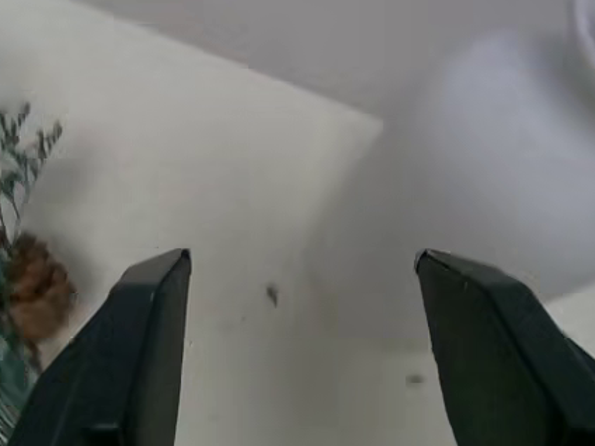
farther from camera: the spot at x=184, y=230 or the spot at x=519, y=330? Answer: spot at x=184, y=230
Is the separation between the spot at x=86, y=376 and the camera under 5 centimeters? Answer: no
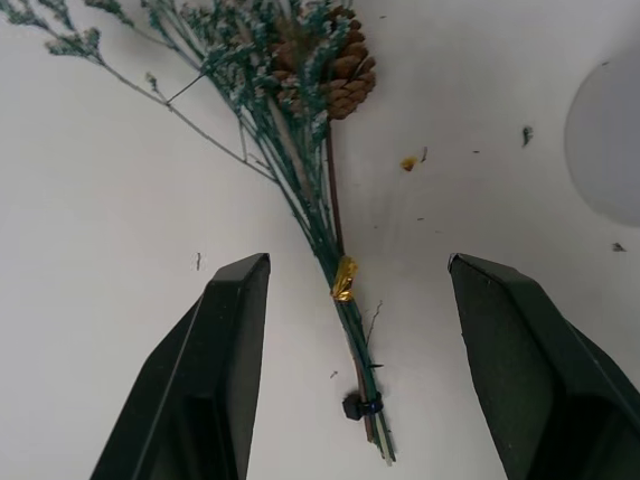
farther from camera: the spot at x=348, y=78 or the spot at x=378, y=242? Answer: spot at x=378, y=242
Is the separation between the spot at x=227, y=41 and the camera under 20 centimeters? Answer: yes
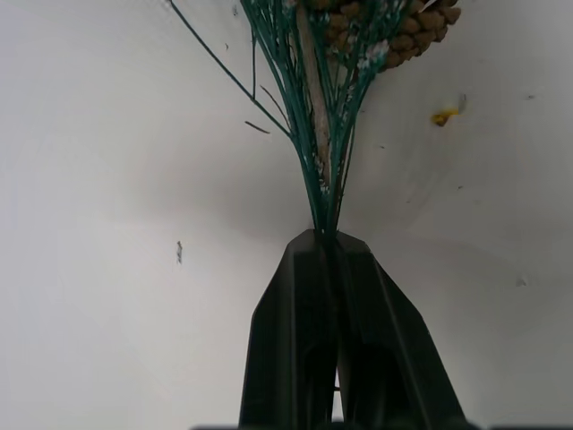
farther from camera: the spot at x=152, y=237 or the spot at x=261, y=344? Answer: spot at x=152, y=237
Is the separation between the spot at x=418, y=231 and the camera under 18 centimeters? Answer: yes
